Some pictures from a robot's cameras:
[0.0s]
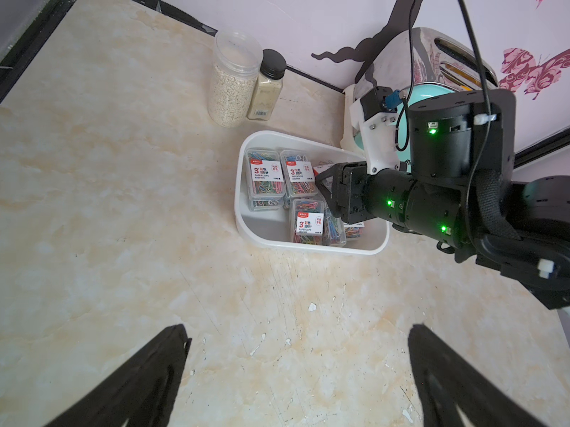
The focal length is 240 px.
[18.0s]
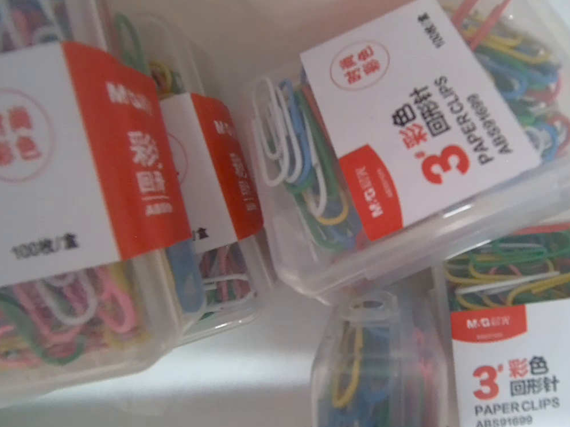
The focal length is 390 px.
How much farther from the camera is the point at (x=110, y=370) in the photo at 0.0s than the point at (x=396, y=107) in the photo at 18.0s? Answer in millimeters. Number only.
187
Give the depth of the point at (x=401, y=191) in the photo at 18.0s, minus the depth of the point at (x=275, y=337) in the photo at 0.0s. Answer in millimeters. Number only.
-259
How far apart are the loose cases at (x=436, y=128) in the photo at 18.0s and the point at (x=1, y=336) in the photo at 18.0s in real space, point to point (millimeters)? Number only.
84
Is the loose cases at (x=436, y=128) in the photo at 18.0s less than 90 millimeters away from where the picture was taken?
Yep
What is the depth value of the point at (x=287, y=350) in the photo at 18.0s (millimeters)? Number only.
117
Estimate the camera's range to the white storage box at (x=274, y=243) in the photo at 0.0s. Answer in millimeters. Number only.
297
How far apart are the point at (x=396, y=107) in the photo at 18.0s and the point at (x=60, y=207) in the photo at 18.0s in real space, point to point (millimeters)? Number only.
59
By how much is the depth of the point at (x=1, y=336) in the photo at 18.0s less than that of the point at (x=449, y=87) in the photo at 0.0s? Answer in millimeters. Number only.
259
